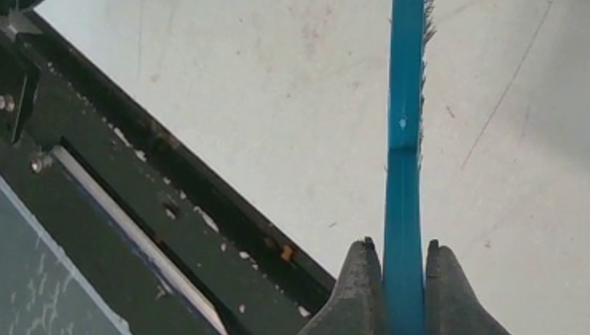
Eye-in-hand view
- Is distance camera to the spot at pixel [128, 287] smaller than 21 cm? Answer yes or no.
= No
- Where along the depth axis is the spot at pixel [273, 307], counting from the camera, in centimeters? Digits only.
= 40.6
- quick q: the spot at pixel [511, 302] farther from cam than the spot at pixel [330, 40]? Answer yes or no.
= No
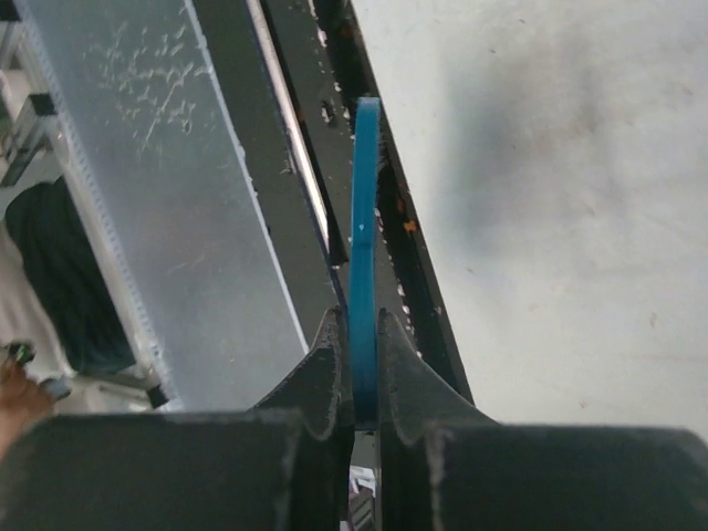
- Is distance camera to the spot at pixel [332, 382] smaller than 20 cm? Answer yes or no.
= Yes
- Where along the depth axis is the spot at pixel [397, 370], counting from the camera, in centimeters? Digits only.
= 9.5
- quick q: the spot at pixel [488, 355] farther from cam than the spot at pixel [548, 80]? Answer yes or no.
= Yes
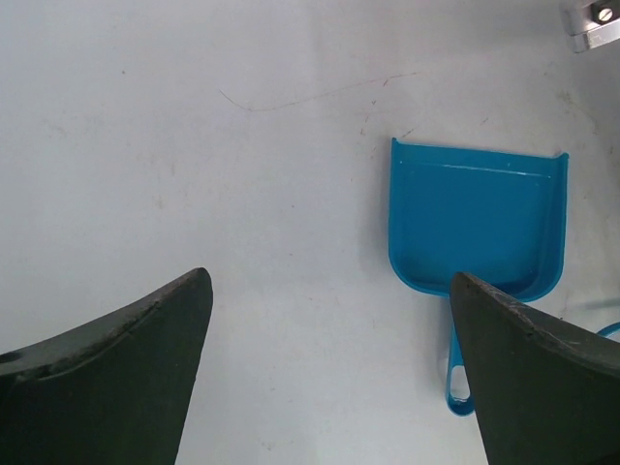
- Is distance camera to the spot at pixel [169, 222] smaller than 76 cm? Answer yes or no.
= Yes
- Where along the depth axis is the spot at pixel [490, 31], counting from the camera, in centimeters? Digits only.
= 32.5
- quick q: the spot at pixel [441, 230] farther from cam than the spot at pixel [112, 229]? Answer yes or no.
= No
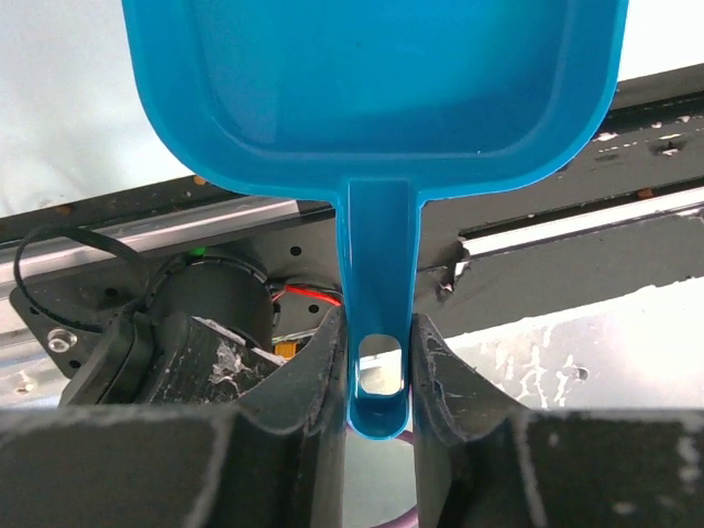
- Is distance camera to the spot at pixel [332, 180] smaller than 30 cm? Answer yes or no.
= Yes
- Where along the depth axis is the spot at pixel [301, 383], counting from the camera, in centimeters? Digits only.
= 8.8
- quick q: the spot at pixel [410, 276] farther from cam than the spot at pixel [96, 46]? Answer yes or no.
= No
